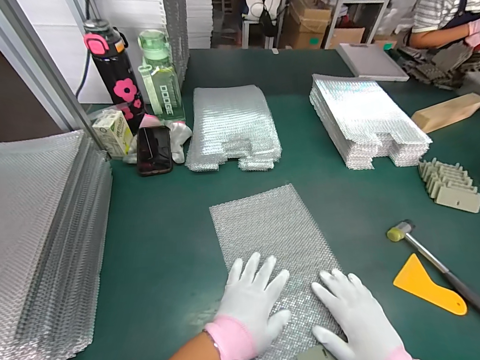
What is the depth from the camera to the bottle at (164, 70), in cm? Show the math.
Edge pixels: (148, 29), (171, 120)
Actual span parallel to the image plane ≈ 25.0 cm
Apparent span = √((171 - 148)² + (120 - 29)²) = 94 px
Focal length ≈ 210 px
Depth = focal length · actual span / apparent span = 210 · 25.0 / 94 = 55.9 cm
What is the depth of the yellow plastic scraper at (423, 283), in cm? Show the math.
Edge pixels: (407, 259), (466, 314)
Actual span parallel to the image plane ≈ 14.4 cm
Apparent span = √((466 - 407)² + (314 - 259)²) = 81 px
Depth = focal length · actual span / apparent span = 210 · 14.4 / 81 = 37.3 cm
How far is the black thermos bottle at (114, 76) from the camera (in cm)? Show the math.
Edge pixels: (86, 20), (138, 129)
Actual span parallel to the image plane ≈ 29.9 cm
Apparent span = √((138 - 86)² + (129 - 20)²) = 121 px
Depth = focal length · actual span / apparent span = 210 · 29.9 / 121 = 51.9 cm
